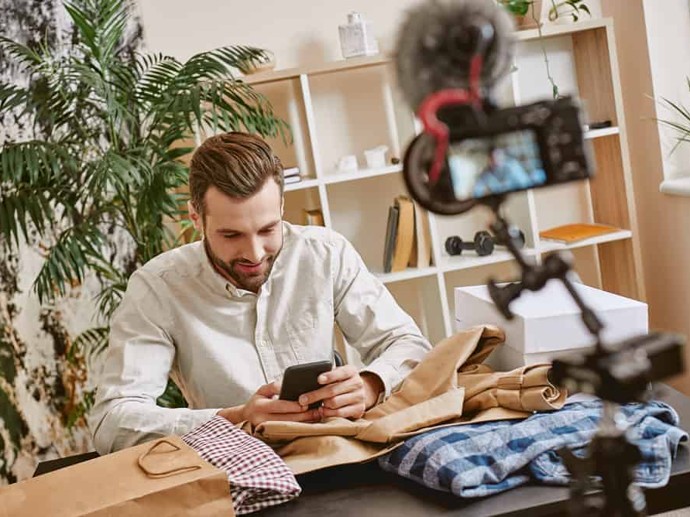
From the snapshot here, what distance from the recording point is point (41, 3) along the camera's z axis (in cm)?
333

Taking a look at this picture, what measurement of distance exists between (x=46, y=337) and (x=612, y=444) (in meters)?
3.23

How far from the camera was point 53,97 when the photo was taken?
302 centimetres

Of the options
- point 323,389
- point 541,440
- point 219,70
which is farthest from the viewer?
point 219,70

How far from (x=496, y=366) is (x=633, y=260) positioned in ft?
6.62

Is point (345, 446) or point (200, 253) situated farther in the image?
point (200, 253)

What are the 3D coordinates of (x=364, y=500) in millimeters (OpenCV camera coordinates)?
(29, 359, 1231)

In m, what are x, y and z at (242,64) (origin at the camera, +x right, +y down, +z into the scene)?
(-0.38, -0.72, 3.10)

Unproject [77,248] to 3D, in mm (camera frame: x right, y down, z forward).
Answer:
(-921, -33, 2869)

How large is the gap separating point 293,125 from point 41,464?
83.0 inches

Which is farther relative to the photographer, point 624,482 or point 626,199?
point 626,199

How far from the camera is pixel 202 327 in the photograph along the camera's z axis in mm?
1959

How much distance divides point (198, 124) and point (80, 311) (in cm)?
112

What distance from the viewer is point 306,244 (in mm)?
2124

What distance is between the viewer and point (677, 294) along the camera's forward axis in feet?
11.0

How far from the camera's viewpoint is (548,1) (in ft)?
11.6

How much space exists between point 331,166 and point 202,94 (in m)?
0.88

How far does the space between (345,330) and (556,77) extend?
2047 millimetres

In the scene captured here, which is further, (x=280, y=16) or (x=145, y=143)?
(x=280, y=16)

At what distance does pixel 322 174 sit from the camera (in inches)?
129

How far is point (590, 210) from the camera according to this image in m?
3.74

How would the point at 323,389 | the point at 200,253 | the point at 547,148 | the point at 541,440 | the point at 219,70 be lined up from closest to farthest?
the point at 547,148 → the point at 541,440 → the point at 323,389 → the point at 200,253 → the point at 219,70

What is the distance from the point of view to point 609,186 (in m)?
3.54
